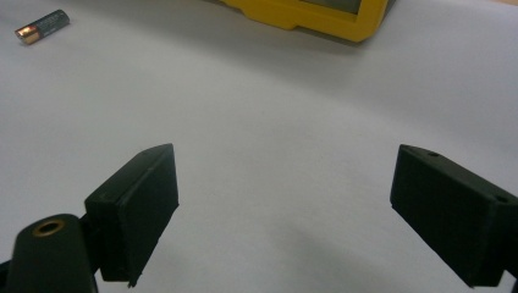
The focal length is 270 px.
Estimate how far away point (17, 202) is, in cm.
15.5
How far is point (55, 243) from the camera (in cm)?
5.5
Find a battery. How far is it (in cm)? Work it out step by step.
Position in the image: (43, 25)
Edge pixels: (19, 39), (66, 16)
Size in the image = √((66 − 19)² + (39 − 16)²) = 52 px
True size ≈ 4.9 cm
Distance from the camera = focal length × true size / size in the image = 270 × 4.9 / 52 = 25.4 cm
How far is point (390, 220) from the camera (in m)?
0.144
